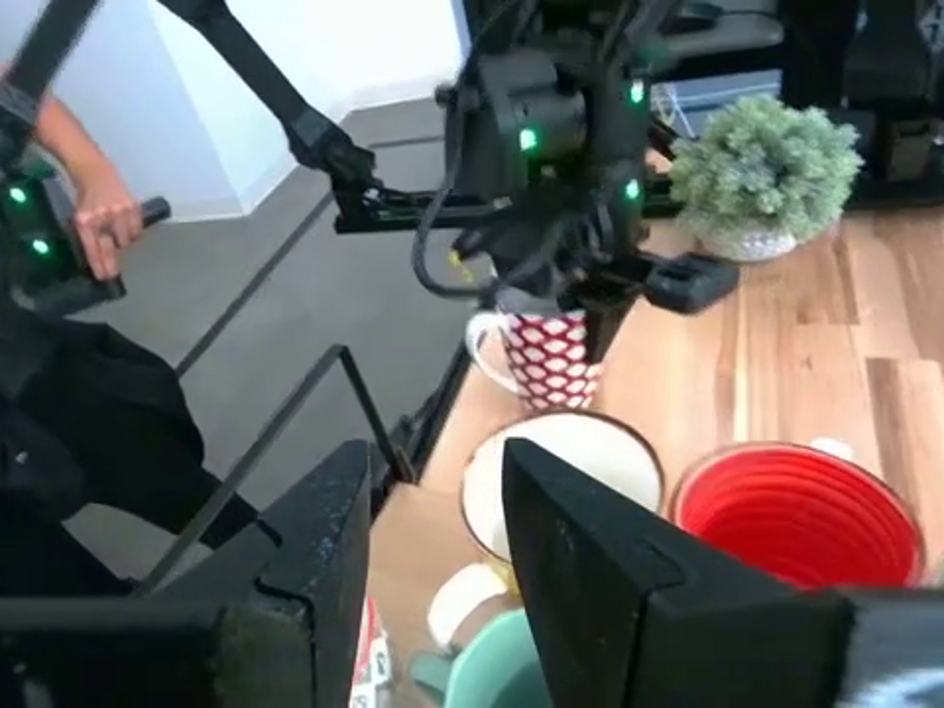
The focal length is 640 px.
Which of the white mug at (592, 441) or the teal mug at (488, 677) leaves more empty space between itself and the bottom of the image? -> The white mug
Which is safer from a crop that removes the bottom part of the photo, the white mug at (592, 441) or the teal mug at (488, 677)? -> The white mug
